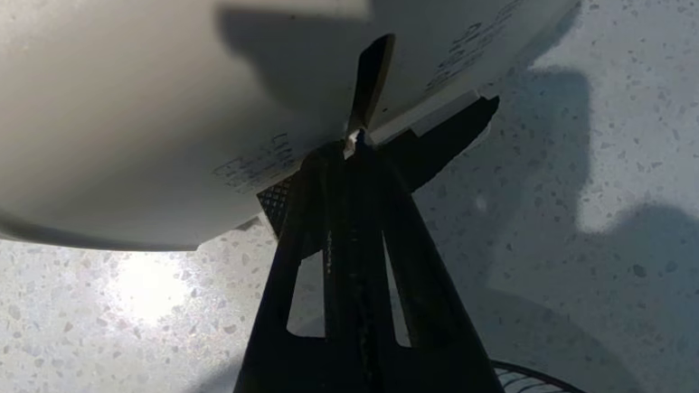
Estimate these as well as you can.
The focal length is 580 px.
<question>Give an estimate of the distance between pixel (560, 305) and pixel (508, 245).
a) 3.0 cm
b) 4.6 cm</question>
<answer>a</answer>
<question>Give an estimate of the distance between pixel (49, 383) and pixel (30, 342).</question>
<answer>1.7 cm</answer>
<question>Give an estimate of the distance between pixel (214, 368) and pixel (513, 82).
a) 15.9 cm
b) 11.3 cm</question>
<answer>a</answer>
